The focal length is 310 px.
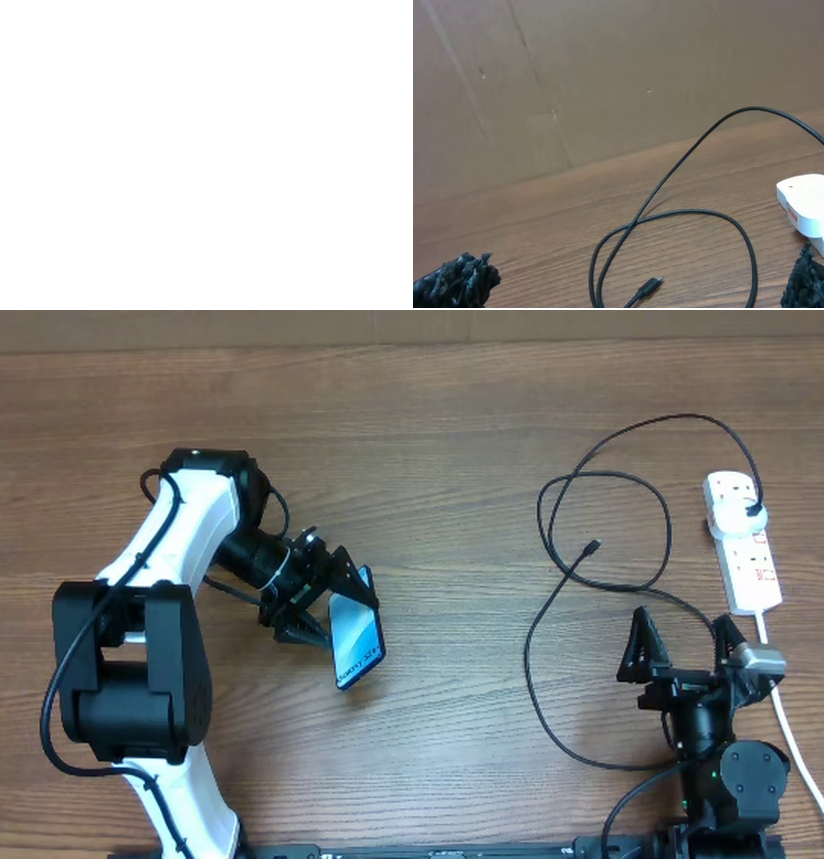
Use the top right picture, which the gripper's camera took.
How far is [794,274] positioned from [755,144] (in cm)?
46.8

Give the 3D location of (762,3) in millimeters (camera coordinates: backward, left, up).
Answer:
(-520, -248, 260)

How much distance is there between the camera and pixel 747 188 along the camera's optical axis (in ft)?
1.37

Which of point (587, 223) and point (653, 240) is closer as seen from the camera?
point (653, 240)

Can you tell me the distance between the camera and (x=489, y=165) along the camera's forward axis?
0.68m

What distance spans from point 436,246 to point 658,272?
39.8cm

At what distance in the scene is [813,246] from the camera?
29.9cm

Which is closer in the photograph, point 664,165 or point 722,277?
point 722,277

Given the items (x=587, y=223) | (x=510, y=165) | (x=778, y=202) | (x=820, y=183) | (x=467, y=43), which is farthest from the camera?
(x=510, y=165)

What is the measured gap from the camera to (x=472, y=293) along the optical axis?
8.8cm

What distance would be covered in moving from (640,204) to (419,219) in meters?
0.48

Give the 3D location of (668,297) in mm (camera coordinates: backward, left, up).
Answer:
(-303, -50, -142)

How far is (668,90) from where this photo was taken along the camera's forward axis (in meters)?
0.59

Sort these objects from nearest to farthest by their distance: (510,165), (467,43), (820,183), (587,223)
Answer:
(820,183) < (587,223) < (467,43) < (510,165)

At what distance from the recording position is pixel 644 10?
53.7 centimetres

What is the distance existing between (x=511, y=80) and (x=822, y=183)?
535 millimetres

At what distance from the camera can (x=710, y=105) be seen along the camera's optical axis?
0.60m

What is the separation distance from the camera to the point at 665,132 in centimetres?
62.5

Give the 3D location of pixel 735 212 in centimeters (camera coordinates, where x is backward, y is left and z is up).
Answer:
(-38.2, -14.9, -7.4)

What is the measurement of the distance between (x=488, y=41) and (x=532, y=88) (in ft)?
0.36

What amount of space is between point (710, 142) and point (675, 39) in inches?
7.76

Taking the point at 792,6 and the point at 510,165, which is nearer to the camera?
the point at 792,6

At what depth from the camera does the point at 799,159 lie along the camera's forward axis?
441 mm
